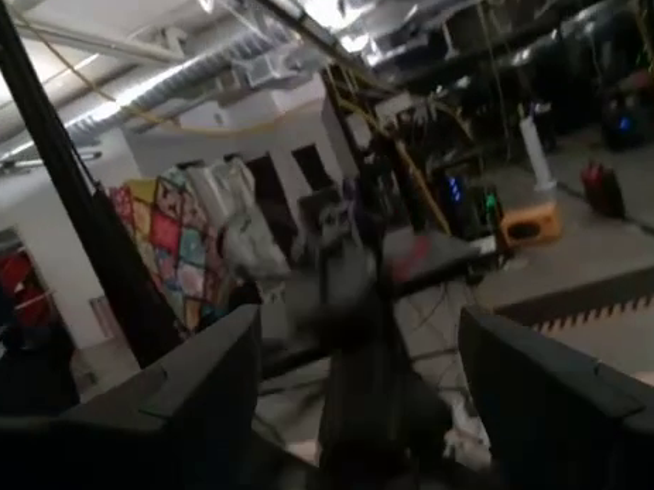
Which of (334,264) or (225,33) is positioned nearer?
(334,264)

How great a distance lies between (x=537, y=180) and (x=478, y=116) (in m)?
0.991

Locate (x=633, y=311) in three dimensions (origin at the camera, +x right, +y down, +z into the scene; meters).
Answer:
(1.669, 0.361, 2.487)

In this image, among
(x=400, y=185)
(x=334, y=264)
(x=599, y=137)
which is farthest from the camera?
(x=599, y=137)

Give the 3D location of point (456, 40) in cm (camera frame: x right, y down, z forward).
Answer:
(146.1, -230.4, 512.5)

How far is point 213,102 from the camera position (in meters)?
5.468

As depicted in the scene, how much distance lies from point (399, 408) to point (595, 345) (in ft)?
8.064

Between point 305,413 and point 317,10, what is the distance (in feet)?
11.876

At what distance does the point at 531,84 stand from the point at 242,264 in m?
3.781

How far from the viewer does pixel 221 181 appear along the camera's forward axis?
16.176 ft

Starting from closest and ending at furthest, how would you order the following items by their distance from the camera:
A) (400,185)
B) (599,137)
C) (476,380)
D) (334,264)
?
(476,380)
(334,264)
(400,185)
(599,137)

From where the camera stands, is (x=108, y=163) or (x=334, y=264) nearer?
(x=334, y=264)

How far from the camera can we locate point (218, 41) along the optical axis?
14.965ft

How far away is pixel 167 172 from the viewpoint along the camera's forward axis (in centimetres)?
418.7

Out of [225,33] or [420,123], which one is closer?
[225,33]

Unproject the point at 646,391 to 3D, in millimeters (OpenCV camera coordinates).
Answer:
(46, 21, 65)

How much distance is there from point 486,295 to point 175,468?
3.543 m

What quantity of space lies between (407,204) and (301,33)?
2493mm

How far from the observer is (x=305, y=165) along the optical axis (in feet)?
18.337

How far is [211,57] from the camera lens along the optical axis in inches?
184.79

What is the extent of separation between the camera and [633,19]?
475.1cm

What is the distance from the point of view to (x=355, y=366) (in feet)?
1.058

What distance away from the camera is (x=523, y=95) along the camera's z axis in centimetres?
516.5
